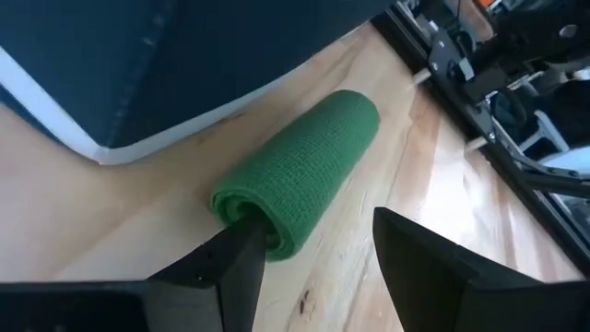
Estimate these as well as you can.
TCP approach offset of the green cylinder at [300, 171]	0.009 metres
